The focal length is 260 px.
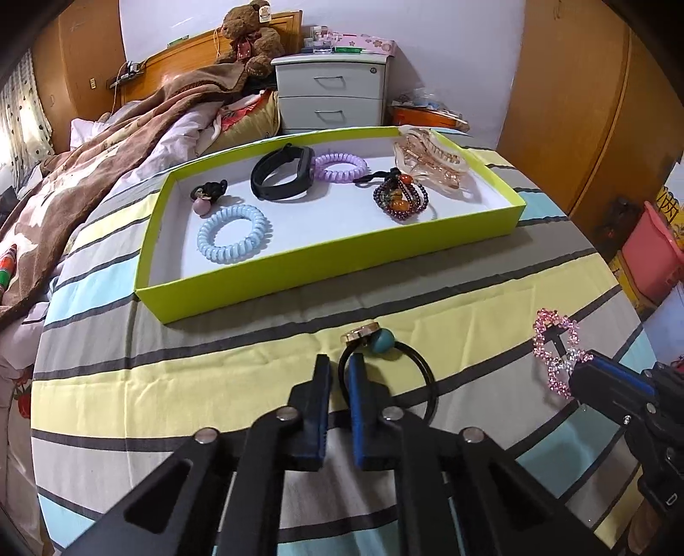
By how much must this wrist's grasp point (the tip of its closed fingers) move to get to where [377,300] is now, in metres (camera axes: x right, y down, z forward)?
(0.023, -0.031, 0.019)

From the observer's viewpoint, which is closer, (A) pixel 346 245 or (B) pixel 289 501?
(B) pixel 289 501

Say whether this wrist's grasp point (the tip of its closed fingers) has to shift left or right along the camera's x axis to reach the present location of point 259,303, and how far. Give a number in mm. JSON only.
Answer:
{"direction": "left", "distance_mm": 45}

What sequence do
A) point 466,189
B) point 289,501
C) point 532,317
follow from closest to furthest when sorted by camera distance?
point 289,501, point 532,317, point 466,189

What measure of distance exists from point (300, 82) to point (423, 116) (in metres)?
0.545

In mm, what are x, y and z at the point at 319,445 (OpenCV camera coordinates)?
(-6, 43, 67)

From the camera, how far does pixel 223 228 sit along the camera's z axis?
182mm

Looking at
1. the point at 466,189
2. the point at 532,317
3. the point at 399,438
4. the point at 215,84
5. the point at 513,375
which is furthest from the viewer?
the point at 215,84

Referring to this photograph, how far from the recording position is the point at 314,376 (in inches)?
3.98

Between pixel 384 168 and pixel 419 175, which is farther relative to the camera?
pixel 384 168

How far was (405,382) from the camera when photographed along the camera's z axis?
12.2 centimetres

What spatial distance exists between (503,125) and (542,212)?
124.9 cm

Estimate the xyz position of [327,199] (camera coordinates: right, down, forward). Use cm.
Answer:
(-0.8, -7.5, 20.1)

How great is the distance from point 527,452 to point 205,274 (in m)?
0.192

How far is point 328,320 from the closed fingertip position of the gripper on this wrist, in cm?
2.4

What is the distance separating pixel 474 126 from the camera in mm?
1036

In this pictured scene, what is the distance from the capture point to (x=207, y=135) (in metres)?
0.595

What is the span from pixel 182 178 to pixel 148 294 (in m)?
0.145

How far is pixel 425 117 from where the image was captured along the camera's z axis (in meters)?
0.913

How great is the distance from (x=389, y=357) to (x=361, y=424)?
59mm

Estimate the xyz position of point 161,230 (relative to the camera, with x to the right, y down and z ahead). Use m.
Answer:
(-0.132, -0.048, 0.160)

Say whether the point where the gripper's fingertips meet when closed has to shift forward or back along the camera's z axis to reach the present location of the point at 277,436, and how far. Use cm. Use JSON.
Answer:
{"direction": "back", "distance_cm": 6.5}

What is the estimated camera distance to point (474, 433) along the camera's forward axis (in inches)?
2.44

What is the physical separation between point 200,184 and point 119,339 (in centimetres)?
15.8

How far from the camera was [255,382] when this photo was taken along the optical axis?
12.2 centimetres

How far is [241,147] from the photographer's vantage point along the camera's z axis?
0.669 feet

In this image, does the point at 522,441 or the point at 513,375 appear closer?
the point at 522,441
